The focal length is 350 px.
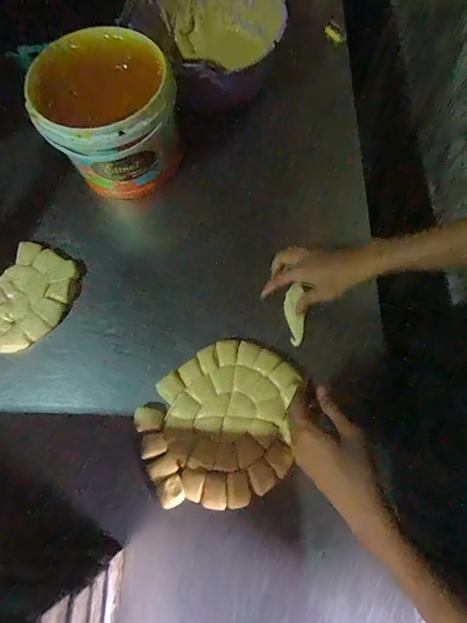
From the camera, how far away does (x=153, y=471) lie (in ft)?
1.592

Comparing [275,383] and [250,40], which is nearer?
[275,383]

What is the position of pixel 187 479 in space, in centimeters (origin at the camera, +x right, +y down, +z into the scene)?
(-6.3, 23.1, 48.1)

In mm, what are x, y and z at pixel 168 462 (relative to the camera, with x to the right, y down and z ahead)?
(-91, 211, 489)

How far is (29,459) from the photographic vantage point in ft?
2.013

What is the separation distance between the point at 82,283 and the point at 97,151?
0.691 ft

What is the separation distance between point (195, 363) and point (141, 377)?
0.091 meters

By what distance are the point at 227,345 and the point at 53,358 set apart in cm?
28.4

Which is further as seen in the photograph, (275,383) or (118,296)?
(118,296)

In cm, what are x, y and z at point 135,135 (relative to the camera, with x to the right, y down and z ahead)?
(-14.8, -26.7, 53.2)

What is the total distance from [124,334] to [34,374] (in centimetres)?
15.0

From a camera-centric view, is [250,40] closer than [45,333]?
No

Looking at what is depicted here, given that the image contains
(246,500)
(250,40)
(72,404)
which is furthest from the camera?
(250,40)

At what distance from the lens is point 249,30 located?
2.523ft

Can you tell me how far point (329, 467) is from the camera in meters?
0.360

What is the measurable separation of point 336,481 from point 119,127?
54.3 centimetres

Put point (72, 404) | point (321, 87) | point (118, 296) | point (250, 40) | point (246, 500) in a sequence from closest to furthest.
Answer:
point (246, 500), point (72, 404), point (118, 296), point (321, 87), point (250, 40)

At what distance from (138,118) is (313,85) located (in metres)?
0.365

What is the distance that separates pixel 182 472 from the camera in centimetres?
48.4

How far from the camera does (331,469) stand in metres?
0.360

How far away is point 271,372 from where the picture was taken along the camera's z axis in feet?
1.710

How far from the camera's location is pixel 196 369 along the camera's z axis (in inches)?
21.13

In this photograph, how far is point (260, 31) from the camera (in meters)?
0.768
